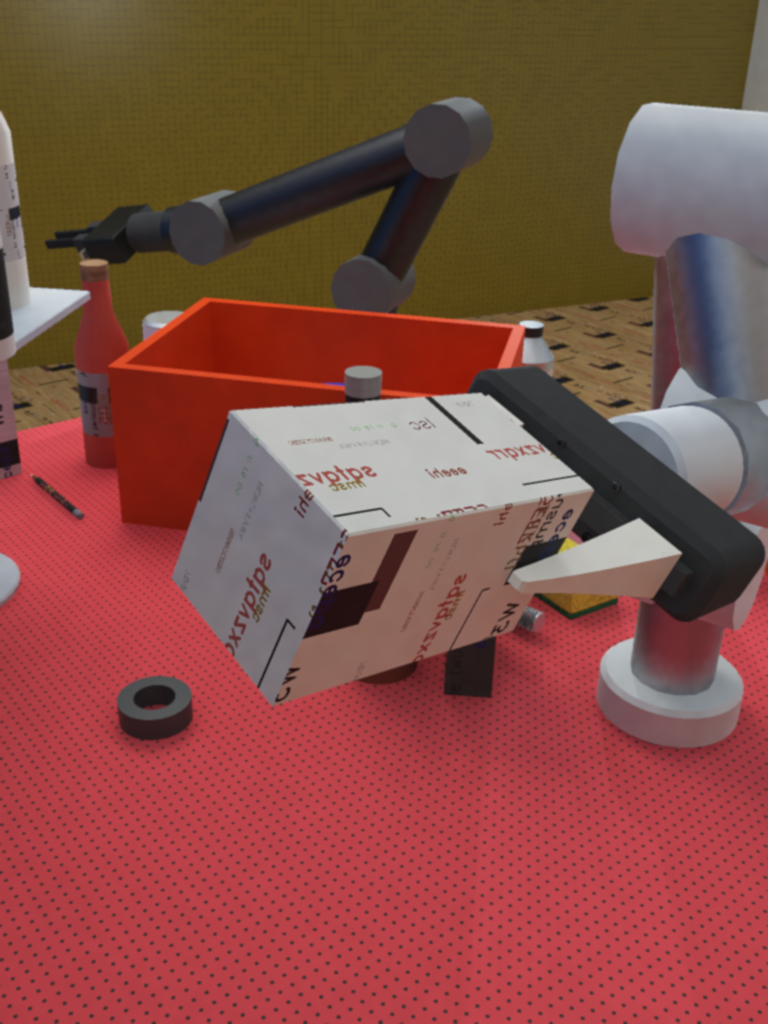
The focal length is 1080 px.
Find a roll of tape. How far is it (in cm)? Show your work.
Position in the image: (157, 719)
Edges: (118, 708), (192, 708)
Size in the image = 192 - 118 = 74 px
Physical size ≈ 5.5 cm
Distance from the camera = focal length * physical size / size in the image = 1080 * 5.5 / 74 = 80.3 cm
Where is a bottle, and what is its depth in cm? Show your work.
Position in the image: (94, 361)
Edges: (101, 260), (101, 468)
Size in the image = 468 - 260 = 208 px
Physical size ≈ 23.6 cm
Distance from the camera = focal length * physical size / size in the image = 1080 * 23.6 / 208 = 122.5 cm
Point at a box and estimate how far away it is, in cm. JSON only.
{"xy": [369, 535], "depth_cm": 33.1}
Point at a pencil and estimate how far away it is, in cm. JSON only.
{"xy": [58, 498], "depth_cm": 115.9}
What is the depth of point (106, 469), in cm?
124.5
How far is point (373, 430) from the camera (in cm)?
38.3
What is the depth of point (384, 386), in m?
1.265
